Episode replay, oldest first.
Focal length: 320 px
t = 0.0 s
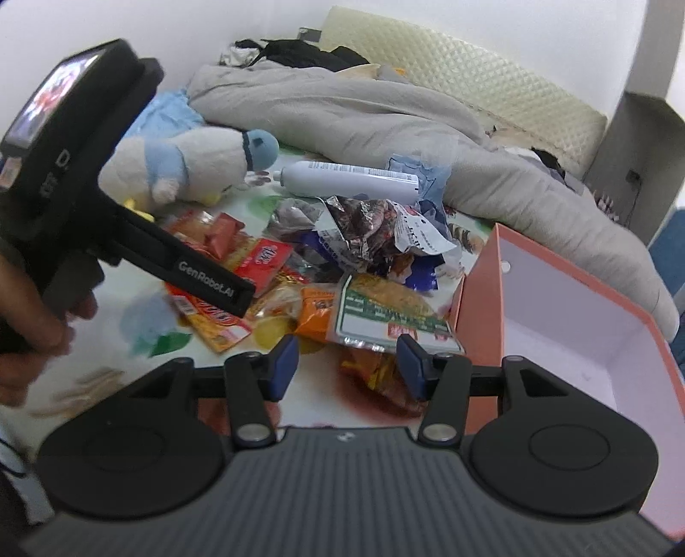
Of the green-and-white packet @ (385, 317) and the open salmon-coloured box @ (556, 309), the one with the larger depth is the open salmon-coloured box.
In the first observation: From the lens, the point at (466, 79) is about 147.5 cm away.
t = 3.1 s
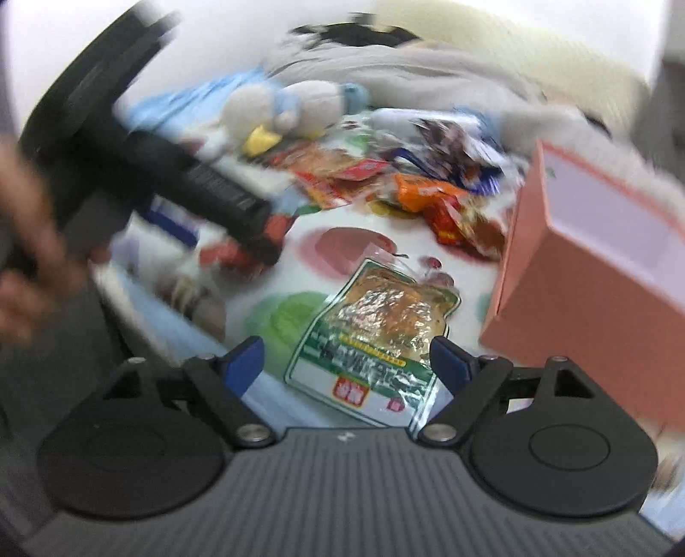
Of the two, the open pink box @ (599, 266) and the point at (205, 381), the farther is the open pink box @ (599, 266).
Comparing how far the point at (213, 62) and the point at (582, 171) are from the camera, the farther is the point at (213, 62).
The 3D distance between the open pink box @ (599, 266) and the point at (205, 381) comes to 22.6 cm.
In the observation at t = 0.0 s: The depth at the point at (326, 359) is 28.6 cm.
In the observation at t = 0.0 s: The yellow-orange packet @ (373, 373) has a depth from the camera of 25.5 cm.
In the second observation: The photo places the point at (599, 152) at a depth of 57.9 cm.
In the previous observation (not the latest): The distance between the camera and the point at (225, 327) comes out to 27.8 cm.
